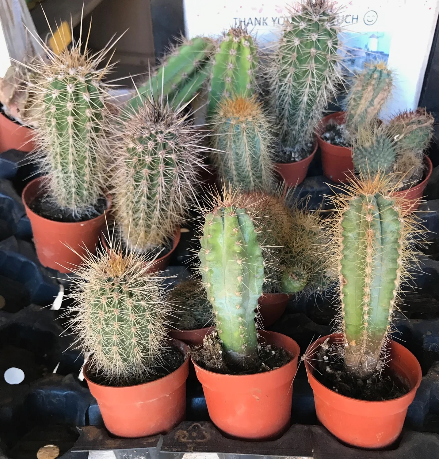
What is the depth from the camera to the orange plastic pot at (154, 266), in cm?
43.8
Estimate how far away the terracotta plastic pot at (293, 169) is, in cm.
50.2
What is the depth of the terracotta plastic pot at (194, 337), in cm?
37.6
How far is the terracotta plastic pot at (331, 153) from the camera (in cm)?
51.3
